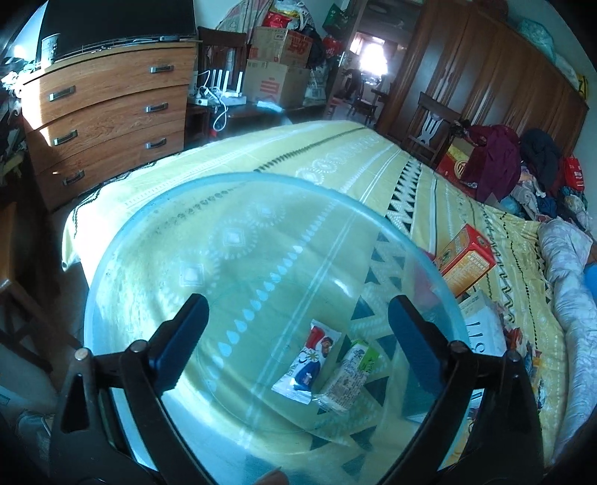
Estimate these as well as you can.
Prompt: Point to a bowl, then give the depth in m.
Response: (123,239), 0.139 meters

